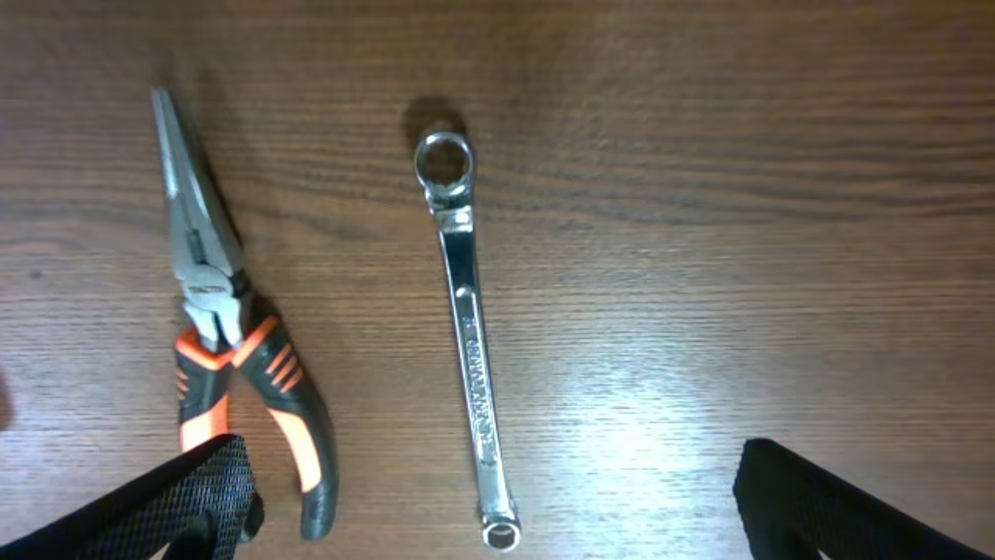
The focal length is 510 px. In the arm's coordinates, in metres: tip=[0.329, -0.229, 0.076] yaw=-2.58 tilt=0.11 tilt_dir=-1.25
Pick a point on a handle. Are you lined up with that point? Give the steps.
Handle: at (268, 363)
Spot straight below the gripper: (488, 298)
Error right in the image ~ -0.074 m
Error up in the image ~ -0.018 m
Image right, in the arm's axes = (cos(yaw), sin(yaw)) = (cos(-2.58), sin(-2.58)) = (-0.846, -0.533)
Image up, in the arm's axes = (-sin(yaw), cos(yaw)) = (0.533, -0.846)
Move = error right * image right + error up * image up = -0.074 * (-0.846, -0.533) + (-0.018) * (0.533, -0.846) = (0.053, 0.055) m
Goal = tip + move = (0.329, -0.229) + (0.053, 0.055) = (0.382, -0.174) m
Distance to move = sqrt(0.053**2 + 0.055**2) = 0.076 m
Lined up (within 0.02 m)? 0.076 >= 0.02, so no
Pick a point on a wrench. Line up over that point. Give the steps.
Wrench: at (451, 196)
Spot straight below the gripper: (488, 298)
Error right in the image ~ -0.011 m
Error up in the image ~ 0.037 m
Image right, in the arm's axes = (cos(yaw), sin(yaw)) = (cos(-2.58), sin(-2.58)) = (-0.846, -0.533)
Image up, in the arm's axes = (-sin(yaw), cos(yaw)) = (0.533, -0.846)
Move = error right * image right + error up * image up = -0.011 * (-0.846, -0.533) + 0.037 * (0.533, -0.846) = (0.029, -0.025) m
Goal = tip + move = (0.329, -0.229) + (0.029, -0.025) = (0.358, -0.254) m
Distance to move = sqrt(0.029**2 + (-0.025)**2) = 0.038 m
Lined up before the move (within 0.02 m)? 0.038 >= 0.02, so no
